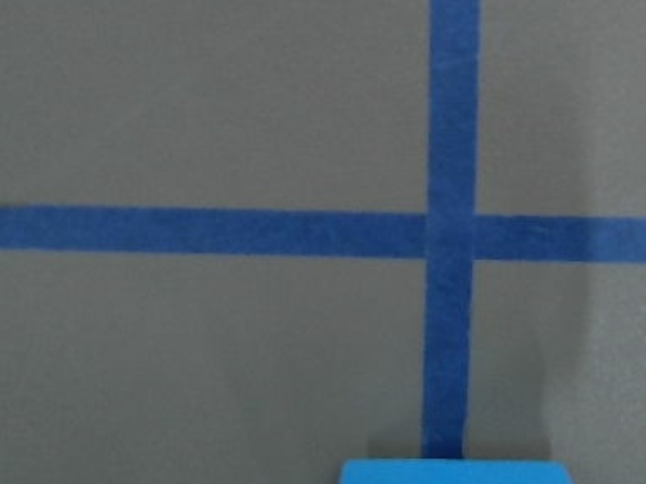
Operator: Can you tell how far the surface at (321, 373) is from the camera in centimetres?
Robot: Looks like 17.4 centimeters.
Operator: Find the distance between the surface at (201, 451) and the camera. Measure in centimetres.
Robot: It's about 18.2 centimeters away.
Operator: what is distance of the surface at (215, 231) to the camera
Measure in centimetres.
Robot: Close to 16.7 centimeters.
Operator: In the actual world, the surface at (321, 373) is how far from the surface at (201, 451) in centimetres?
Robot: Estimated: 3.3 centimeters.
Operator: I want to know how far the surface at (365, 304) is from the camera. Measure in centimetres.
Robot: It's about 16.9 centimeters away.
Operator: Range to the surface at (629, 331) in centimetres?
Robot: Approximately 16.4 centimeters.
Operator: How far apart, point to point, are the surface at (629, 331) and the surface at (176, 193) in centimetres?
Robot: Close to 10.1 centimeters.
Operator: Work out how far the surface at (365, 304) is from the surface at (215, 231). Measure in centimetres.
Robot: approx 3.5 centimeters
